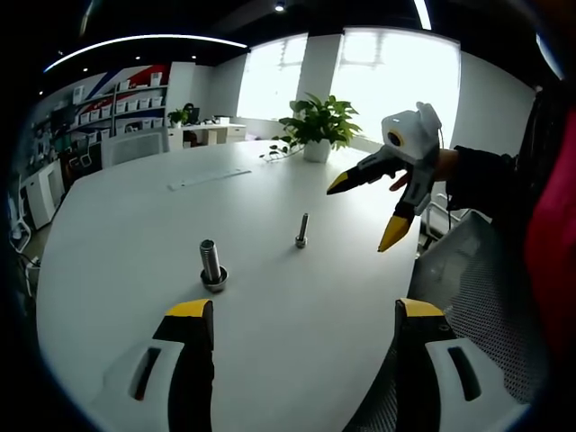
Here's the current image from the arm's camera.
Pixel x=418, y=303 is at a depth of 4 inches.
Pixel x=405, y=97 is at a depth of 72 inches.
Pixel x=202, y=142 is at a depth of 110 inches.
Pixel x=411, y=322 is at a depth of 3 inches.
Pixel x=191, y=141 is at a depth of 105 inches.
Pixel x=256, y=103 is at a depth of 130 inches.
